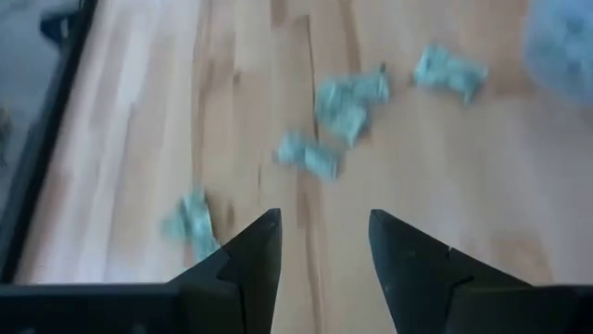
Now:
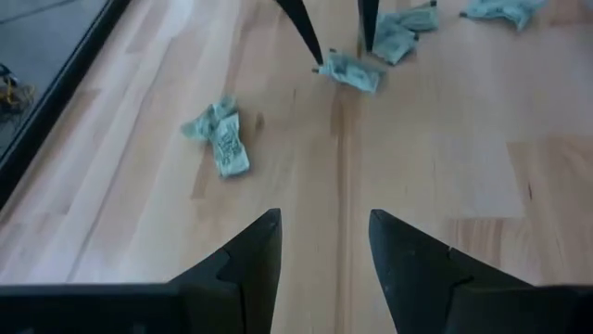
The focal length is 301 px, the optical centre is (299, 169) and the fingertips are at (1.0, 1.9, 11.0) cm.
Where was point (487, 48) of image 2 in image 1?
[438, 120]
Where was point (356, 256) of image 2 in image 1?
out of view
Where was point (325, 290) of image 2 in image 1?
out of view
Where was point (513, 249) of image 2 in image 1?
out of view
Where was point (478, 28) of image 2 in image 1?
[428, 98]
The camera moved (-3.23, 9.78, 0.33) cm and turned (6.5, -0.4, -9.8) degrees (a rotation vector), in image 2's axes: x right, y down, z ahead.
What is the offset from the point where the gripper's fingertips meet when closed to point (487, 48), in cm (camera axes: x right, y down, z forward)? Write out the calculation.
Same point in image 1: (438, 120)
Lens distortion: small
Corrected for the turn = (438, 120) rotated by (-6.5, 0.4, 9.8) degrees = (443, 179)
Shift in y = 179 - 48 = 131 px
Pixels from centre = 179 - 169 = 10 px
Depth = (focal length * move down - pixels from centre * move ahead) / shift = (301 * 9.78 - 10 * 0.33) / 131 = (2943.78 - 3.3) / 131 = 2940.48 / 131 = 22.4 cm
Right of the camera: about 14.2 cm
Down from the camera: about -9.1 cm
From the fingertips = (right, down, depth) - fingertips = (14.2, -9.1, 22.4) - (1.0, 1.9, 11.0) = (13.2, -11.0, 11.4) cm
Is that point where the fingertips would close? no
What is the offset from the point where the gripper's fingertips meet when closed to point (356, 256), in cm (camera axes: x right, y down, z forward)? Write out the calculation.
Same point in image 1: out of view, so can't triangulate
Depth: about 17.4 cm
Right of the camera = (x - centre x) * depth / focal length = (356 - 299) * 17.4 / 301 = 3.3 cm
Down from the camera = (y - centre y) * depth / focal length = (256 - 169) * 17.4 / 301 = 5.0 cm
From the fingertips = (right, down, depth) - fingertips = (3.3, 5.0, 17.4) - (1.0, 1.9, 11.0) = (2.3, 3.1, 6.4) cm
Is that point where the fingertips would close? no
